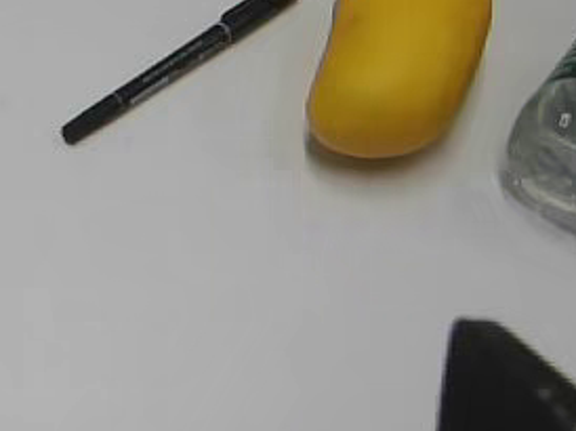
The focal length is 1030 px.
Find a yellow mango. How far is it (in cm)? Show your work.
Pixel: (413, 7)
Edges: (330, 28), (476, 70)
Span in pixels = √((476 − 330)² + (70 − 28)²) = 152 px
True span ≈ 6.1 cm
Depth = focal length × true span ÷ span in pixels = 1030 × 6.1 ÷ 152 = 41.3 cm
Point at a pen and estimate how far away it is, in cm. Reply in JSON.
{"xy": [263, 5], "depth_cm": 47.7}
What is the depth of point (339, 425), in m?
0.365
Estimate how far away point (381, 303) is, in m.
0.395
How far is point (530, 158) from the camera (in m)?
0.413
